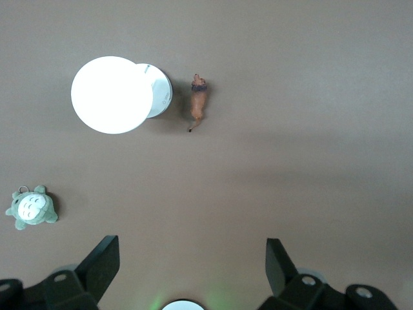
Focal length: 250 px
Q1. How much should the end effector move right or left, up or down, and forward or back to get to the white lamp @ (112, 95)? Tell me briefly.
A1. 13.2 cm to the left, 13.6 cm up and 21.5 cm forward.

